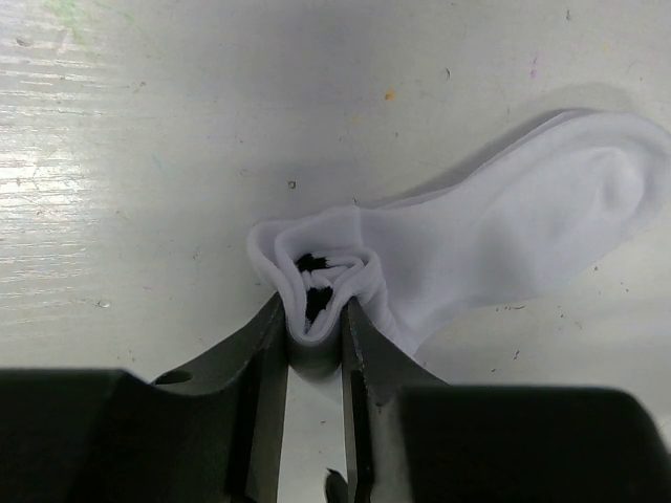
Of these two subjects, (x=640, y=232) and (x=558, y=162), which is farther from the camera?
(x=640, y=232)

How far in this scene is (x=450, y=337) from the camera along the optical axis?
0.207 metres

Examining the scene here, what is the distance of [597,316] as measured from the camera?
243mm

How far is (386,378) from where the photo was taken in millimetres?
76

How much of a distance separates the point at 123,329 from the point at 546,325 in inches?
8.36

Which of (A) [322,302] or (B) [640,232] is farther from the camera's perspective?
(B) [640,232]

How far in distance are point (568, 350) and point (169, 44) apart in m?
0.262

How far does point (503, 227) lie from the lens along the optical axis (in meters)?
0.175

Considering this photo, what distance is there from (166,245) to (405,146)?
0.089 meters

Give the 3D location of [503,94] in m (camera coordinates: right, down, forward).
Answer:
(0.062, -0.058, 0.149)

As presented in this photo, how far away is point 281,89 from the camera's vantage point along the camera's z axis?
0.123m

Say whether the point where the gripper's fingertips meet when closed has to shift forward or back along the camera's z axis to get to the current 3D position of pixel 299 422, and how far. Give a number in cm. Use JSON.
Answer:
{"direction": "forward", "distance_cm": 5.1}

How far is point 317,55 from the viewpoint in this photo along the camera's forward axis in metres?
0.122

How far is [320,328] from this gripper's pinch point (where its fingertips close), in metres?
0.009

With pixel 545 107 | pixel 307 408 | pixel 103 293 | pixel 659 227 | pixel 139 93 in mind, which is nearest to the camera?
pixel 139 93

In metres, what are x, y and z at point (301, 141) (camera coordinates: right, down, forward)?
(-0.011, -0.036, 0.133)

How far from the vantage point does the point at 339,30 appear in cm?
12.0

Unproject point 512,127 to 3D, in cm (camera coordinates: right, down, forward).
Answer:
(6.9, -4.9, 15.7)

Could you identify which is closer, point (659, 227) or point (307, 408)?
point (307, 408)

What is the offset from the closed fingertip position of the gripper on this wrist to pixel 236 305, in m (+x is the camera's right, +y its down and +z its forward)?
(-0.031, 0.002, 0.006)

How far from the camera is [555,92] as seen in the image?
0.156 metres

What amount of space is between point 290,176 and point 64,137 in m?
0.065

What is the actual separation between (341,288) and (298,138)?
2.18 inches

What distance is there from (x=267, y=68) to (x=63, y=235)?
7.9 centimetres

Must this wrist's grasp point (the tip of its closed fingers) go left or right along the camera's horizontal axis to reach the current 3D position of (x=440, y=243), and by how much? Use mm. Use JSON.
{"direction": "right", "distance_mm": 50}

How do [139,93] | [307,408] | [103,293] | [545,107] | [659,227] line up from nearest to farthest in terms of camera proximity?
1. [139,93]
2. [103,293]
3. [545,107]
4. [307,408]
5. [659,227]

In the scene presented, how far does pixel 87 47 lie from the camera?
0.337ft
